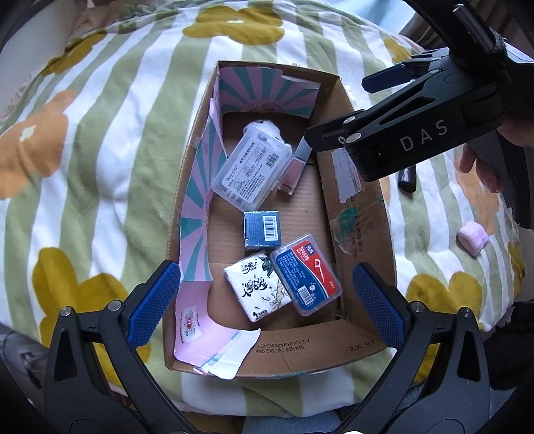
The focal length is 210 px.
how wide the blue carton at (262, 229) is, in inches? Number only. 1.5
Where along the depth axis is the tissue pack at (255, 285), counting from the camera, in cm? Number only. 19.3
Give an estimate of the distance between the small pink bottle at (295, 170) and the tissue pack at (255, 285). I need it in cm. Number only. 14.6
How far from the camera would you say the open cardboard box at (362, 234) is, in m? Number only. 0.182
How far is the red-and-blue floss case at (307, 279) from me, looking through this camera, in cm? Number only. 19.9
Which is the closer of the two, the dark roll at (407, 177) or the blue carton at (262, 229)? blue carton
